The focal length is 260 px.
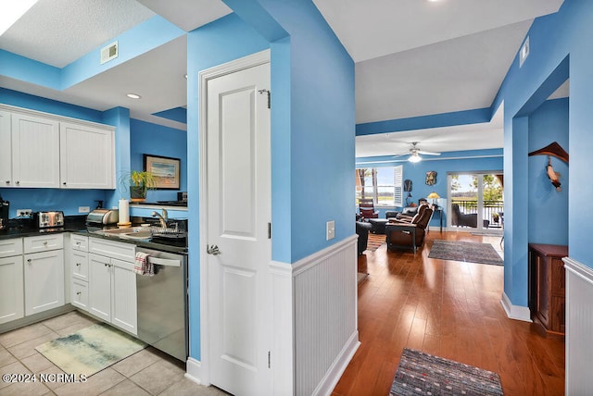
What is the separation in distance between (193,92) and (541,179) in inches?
139

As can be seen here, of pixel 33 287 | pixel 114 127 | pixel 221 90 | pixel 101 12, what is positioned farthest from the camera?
pixel 114 127

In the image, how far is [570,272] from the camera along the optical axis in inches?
57.4

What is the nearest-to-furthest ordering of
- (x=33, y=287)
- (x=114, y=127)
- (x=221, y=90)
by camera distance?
(x=221, y=90), (x=33, y=287), (x=114, y=127)

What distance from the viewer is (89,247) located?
2.66m

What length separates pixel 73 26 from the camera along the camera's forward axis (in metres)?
2.22

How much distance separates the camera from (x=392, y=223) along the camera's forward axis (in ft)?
20.1

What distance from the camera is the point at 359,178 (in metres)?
10.8

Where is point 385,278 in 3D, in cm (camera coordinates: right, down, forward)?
(138, 126, 409)

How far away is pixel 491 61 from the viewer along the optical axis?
8.74ft

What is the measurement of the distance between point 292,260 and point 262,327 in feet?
1.57

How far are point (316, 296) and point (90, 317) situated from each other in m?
2.65

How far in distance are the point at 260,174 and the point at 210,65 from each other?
0.89 metres

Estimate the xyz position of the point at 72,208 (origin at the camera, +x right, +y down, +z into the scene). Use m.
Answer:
(-2.96, 0.14, 3.49)

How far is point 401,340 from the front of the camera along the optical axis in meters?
2.36

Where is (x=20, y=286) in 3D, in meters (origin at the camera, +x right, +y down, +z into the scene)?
(-2.69, 0.87, 2.58)

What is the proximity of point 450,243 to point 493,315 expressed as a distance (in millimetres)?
4371

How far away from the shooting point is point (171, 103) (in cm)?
332

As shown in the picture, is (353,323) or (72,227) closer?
(353,323)

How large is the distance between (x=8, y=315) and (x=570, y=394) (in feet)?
14.3

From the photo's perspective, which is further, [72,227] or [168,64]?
[72,227]

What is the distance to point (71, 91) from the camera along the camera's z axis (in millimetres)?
2977

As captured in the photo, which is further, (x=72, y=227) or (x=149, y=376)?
(x=72, y=227)
